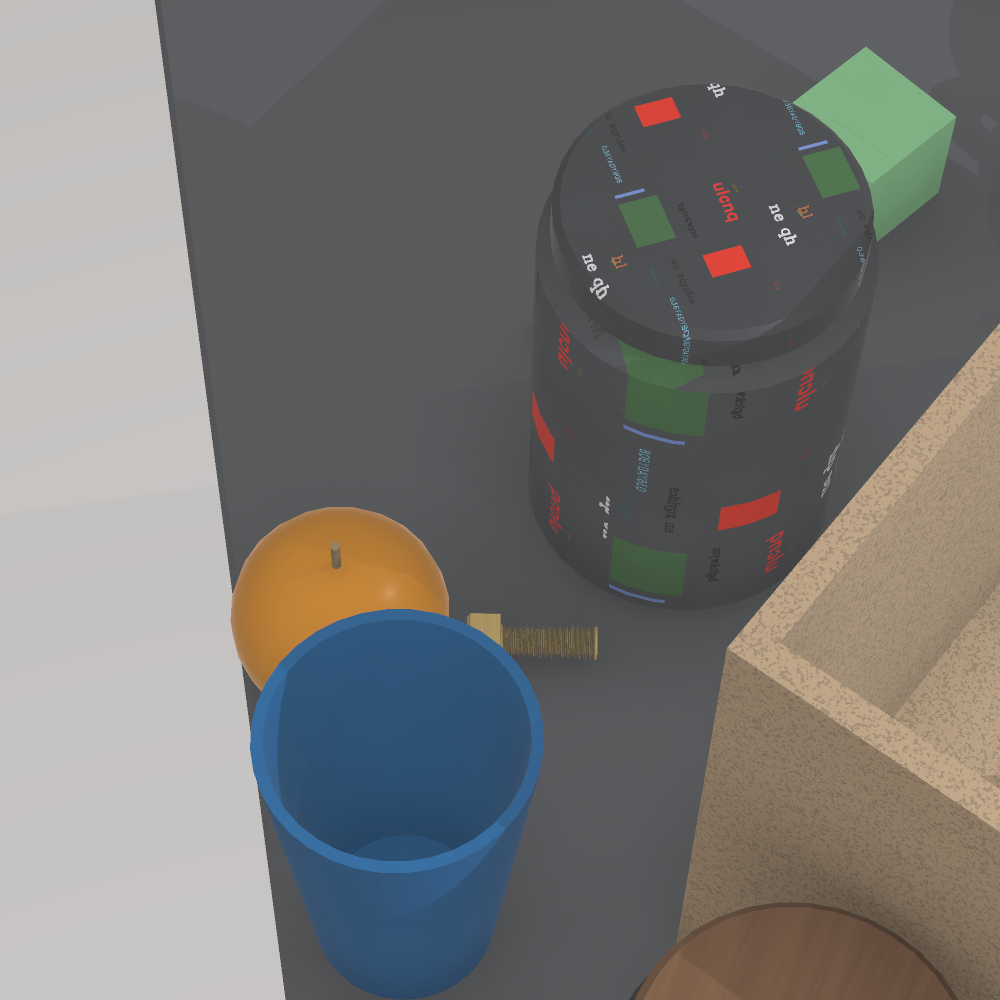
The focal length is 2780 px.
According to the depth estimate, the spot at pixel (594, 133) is 72 cm from the camera.
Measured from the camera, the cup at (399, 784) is 74 cm away.
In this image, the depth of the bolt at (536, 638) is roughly 79 cm.
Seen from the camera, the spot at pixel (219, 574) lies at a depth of 154 cm.
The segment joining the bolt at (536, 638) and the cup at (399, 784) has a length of 7 cm.
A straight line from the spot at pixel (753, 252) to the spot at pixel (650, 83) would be 22 cm long.
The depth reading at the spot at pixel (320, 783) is 72 cm.
